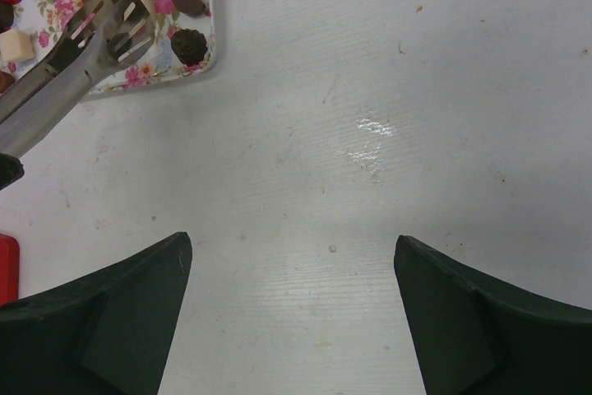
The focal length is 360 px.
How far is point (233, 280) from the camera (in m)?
0.312
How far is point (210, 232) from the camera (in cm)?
31.6
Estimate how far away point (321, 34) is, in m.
0.271
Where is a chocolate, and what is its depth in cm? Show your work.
Pixel: (189, 43)
Edges: (171, 47), (206, 47)
Apparent size = 206 - 171 = 35 px
Actual size ≈ 2.9 cm
Depth = focal length × actual size / apparent size = 360 × 2.9 / 35 = 29.8 cm
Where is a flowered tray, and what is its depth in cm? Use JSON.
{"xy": [43, 16], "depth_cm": 35.0}
